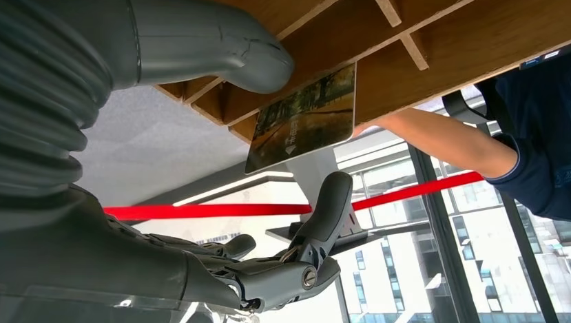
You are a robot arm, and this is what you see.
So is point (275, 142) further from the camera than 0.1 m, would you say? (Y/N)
Y

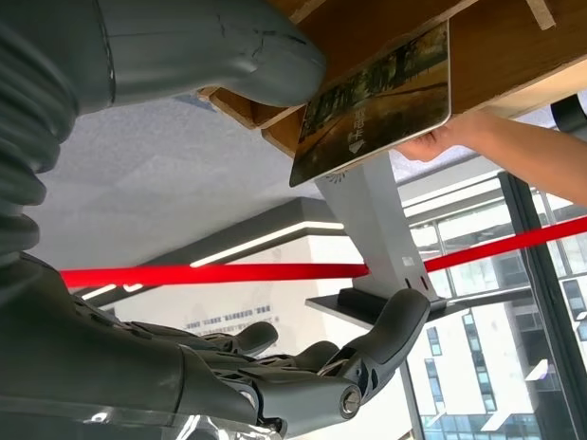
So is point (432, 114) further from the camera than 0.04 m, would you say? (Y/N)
Y

